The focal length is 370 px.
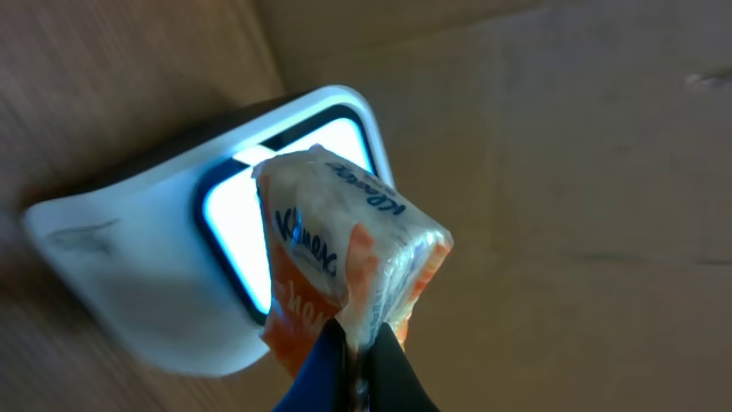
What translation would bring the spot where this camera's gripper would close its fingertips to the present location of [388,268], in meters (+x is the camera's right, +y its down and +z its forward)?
(0.006, -0.021, -0.015)

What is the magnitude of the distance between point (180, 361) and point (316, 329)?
70 mm

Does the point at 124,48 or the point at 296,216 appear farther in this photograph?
the point at 124,48

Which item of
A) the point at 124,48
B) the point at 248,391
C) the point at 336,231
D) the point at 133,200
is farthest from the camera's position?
the point at 248,391

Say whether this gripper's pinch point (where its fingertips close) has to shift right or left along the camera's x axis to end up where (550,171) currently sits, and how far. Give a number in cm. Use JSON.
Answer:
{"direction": "right", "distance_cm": 11.2}

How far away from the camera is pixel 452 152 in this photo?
0.800 ft

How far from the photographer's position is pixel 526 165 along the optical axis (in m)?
0.226

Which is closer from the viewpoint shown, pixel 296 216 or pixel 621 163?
pixel 296 216

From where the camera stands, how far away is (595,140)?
7.93 inches

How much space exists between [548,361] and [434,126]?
0.687ft

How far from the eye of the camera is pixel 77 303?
0.146 m

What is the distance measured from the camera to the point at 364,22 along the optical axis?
0.747ft

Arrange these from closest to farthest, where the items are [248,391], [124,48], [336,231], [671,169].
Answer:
[336,231] < [124,48] < [671,169] < [248,391]

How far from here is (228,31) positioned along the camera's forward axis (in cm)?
21.0

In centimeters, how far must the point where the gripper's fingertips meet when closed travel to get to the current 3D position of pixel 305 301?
1.8

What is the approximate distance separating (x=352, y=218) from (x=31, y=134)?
13.1cm

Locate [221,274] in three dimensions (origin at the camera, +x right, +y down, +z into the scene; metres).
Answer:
(-0.051, 0.025, 0.133)

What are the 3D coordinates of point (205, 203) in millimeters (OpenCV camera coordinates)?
(-53, 0, 124)

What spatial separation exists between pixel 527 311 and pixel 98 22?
309 mm

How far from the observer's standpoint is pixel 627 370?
265 mm

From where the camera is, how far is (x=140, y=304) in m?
0.125

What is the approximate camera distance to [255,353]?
149 mm

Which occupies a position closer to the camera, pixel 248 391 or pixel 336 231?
pixel 336 231

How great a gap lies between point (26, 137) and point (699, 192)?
0.303 meters

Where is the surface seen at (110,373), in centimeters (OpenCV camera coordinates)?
(-10.7, 7.2, 15.6)

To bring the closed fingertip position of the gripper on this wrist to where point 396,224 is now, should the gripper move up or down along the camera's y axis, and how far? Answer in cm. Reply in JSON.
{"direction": "up", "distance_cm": 3.0}

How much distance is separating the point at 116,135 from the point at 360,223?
13.2 cm
